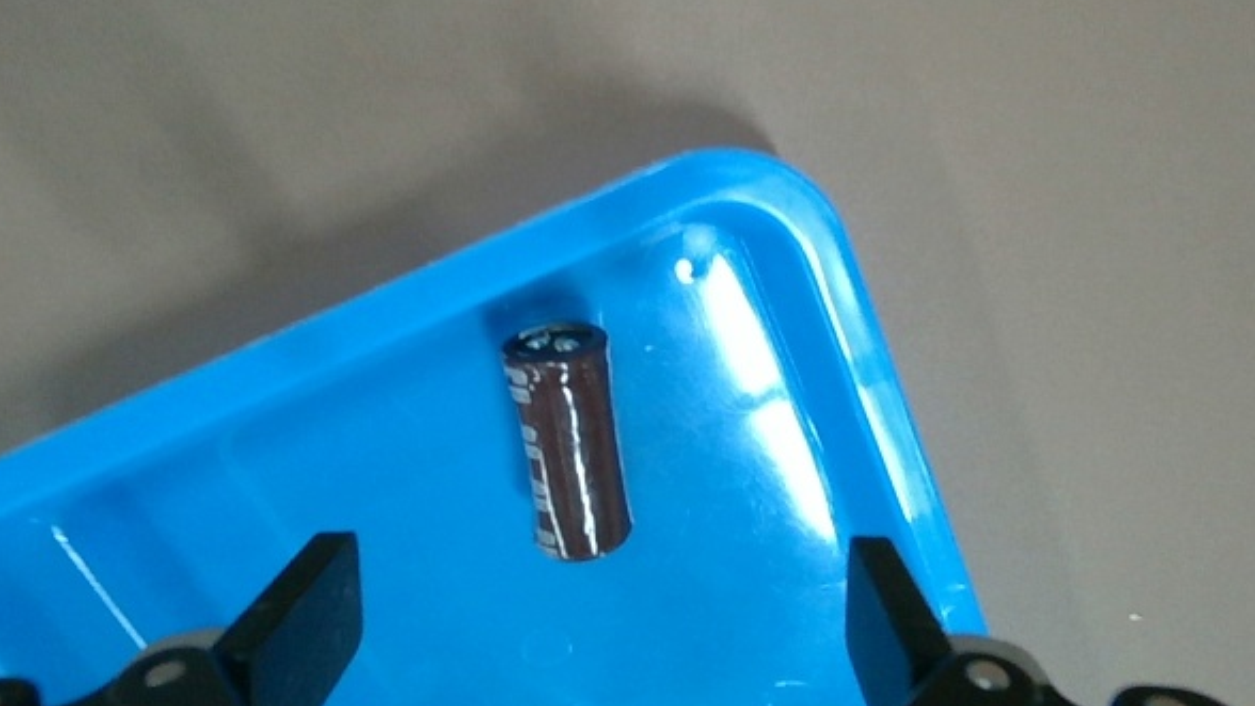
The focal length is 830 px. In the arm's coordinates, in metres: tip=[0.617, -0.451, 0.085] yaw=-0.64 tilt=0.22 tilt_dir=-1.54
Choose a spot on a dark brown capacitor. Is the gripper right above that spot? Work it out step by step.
Dark brown capacitor: at (564, 442)
Where the gripper would land: (585, 444)
Error right in the picture ≈ -0.006 m
Error up in the picture ≈ 0.001 m
Picture right, in the arm's axes = (cos(yaw), sin(yaw)) = (cos(-0.64), sin(-0.64)) = (0.802, -0.597)
Picture up, in the arm's axes = (-sin(yaw), cos(yaw)) = (0.597, 0.802)
Move = error right × picture right + error up × picture up = -0.006 × (0.802, -0.597) + 0.001 × (0.597, 0.802) = (-0.004, 0.004) m
Goal = tip + move = (0.617, -0.451) + (-0.004, 0.004) = (0.613, -0.447) m
Length of the move = √((-0.004)² + 0.004²) = 0.006 m
Lined up (within 0.02 m)? 0.006 < 0.02, so yes
